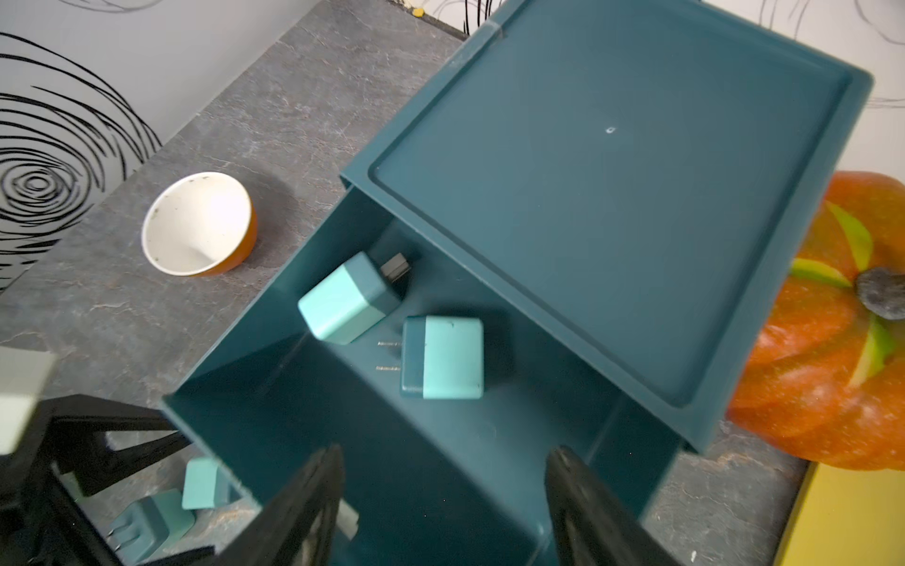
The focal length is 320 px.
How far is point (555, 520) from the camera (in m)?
0.095
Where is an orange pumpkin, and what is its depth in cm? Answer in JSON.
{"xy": [802, 358], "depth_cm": 21.8}
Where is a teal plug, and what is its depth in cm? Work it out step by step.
Position in the image: (350, 301)
Endpoints: (310, 330), (405, 259)
Apparent size = sqrt((405 - 310)^2 + (330 - 259)^2) = 119 px
Physical size: about 6.4 cm
Distance from the camera = focal length * physical size / apparent size = 320 * 6.4 / 119 = 17.2 cm
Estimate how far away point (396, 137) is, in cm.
15.7
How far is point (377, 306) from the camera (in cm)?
17.9
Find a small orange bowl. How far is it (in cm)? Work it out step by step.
Position in the image: (199, 228)
Endpoints: (142, 228), (256, 220)
Apparent size = sqrt((256 - 142)^2 + (228 - 220)^2) = 114 px
Physical size: about 12.6 cm
Distance from the camera = focal length * physical size / apparent size = 320 * 12.6 / 114 = 35.4 cm
